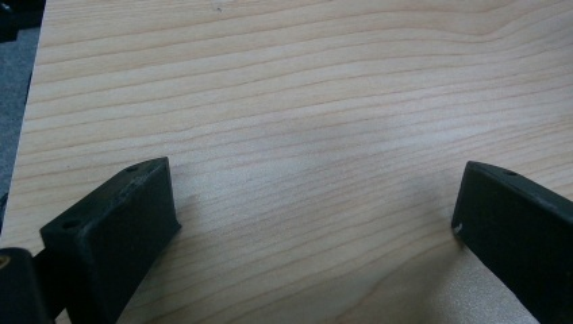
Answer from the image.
Which would the camera see as farther away: the surface at (427, 23) or the surface at (293, 195)? Answer: The surface at (427, 23).
Which would the camera see as farther away: the surface at (431, 200) or the surface at (481, 26)? Answer: The surface at (481, 26).
Which would the camera see as farther away: the surface at (108, 143) or the surface at (469, 290)? Answer: The surface at (108, 143).
Guess how far the surface at (53, 68) is from the lens. Answer: Around 0.125 meters.
